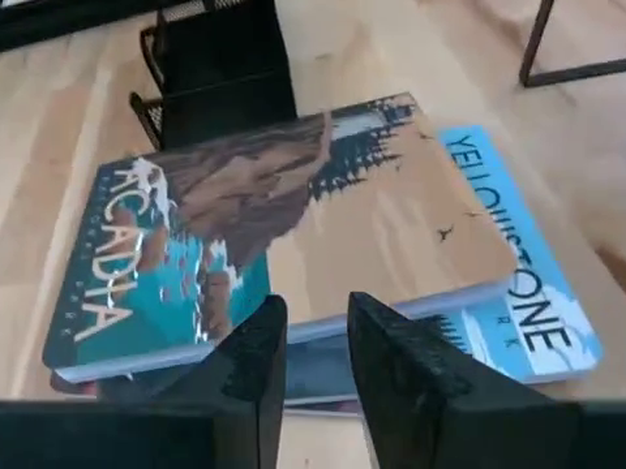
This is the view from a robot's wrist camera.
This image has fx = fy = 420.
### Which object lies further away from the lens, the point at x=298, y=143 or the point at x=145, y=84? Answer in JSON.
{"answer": "point at x=145, y=84"}

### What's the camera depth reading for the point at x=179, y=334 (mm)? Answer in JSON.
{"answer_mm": 183}

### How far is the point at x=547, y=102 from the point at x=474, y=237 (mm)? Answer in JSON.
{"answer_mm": 157}

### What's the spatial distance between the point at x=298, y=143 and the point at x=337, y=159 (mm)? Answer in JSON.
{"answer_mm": 29}

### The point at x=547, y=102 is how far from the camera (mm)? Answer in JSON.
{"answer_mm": 292}

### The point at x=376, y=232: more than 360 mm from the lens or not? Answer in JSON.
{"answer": false}

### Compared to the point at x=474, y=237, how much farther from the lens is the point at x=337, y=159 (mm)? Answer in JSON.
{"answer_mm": 49}

